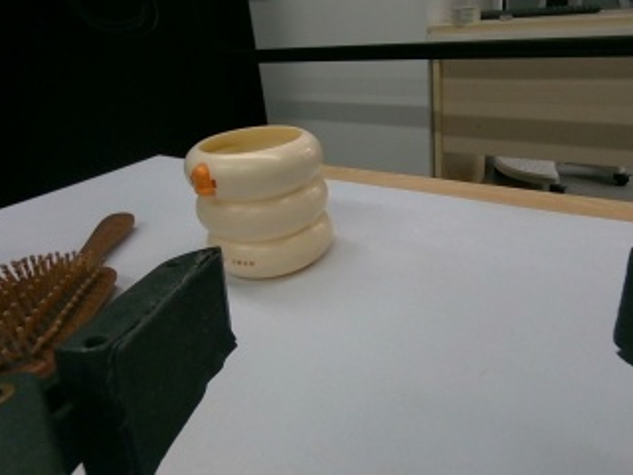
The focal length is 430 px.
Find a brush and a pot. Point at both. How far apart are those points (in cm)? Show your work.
Brush: at (32, 297), depth ≈ 27.3 cm
Pot: at (262, 202), depth ≈ 30.2 cm
Difference across the image ≈ 15.3 cm
Depth difference = 30.2 − 27.3 = 2.9 cm
Total distance = √(difference across the image² + depth difference²) = √(15.3² + 2.9²) = 15.6 cm
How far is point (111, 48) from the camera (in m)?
1.34
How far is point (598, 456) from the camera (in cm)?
18.4
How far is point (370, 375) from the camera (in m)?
0.24
